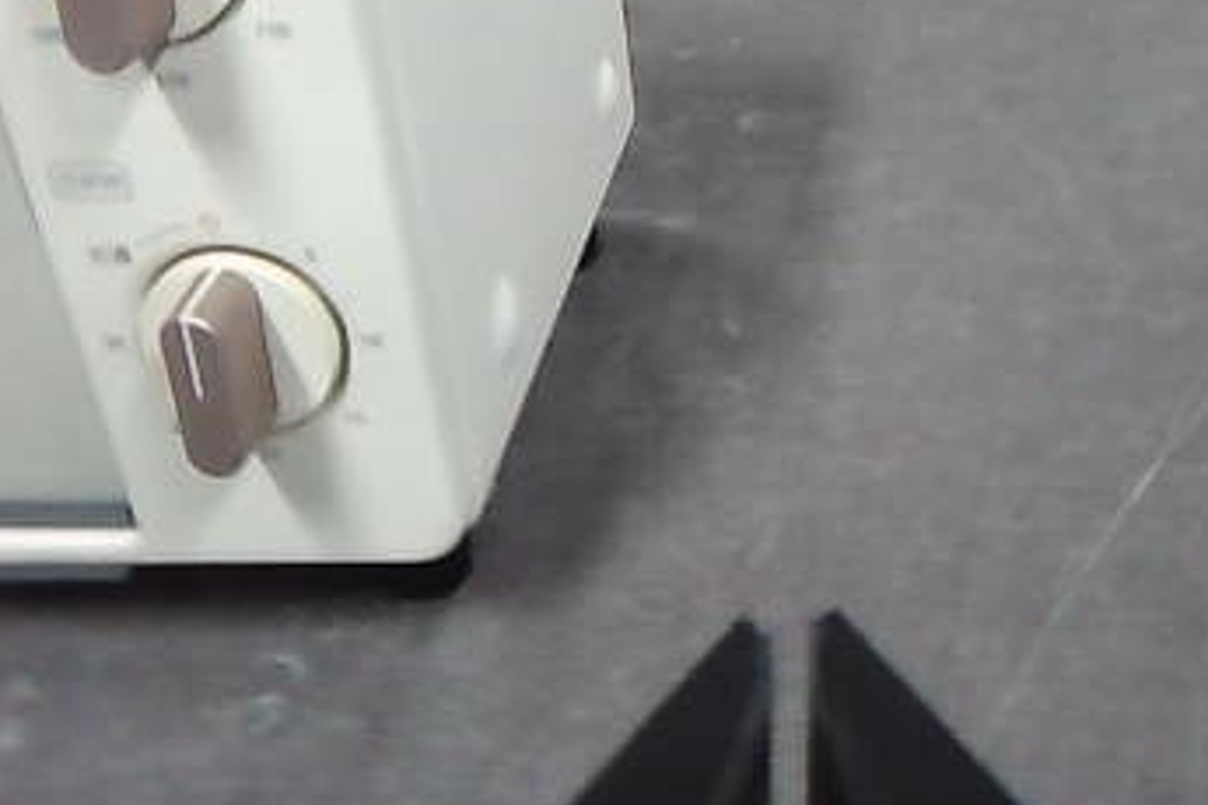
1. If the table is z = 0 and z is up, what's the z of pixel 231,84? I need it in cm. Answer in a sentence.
Its height is 12.6 cm.
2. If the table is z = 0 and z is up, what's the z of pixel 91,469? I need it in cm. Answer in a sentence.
Its height is 4.6 cm.
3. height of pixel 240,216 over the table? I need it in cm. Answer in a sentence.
It's 10.2 cm up.
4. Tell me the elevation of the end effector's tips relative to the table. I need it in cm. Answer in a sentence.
The tips are 13.2 cm up.
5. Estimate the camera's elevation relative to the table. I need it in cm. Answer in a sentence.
The camera is at 21.9 cm.
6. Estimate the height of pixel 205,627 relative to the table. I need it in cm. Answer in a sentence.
It's 0.0 cm up.
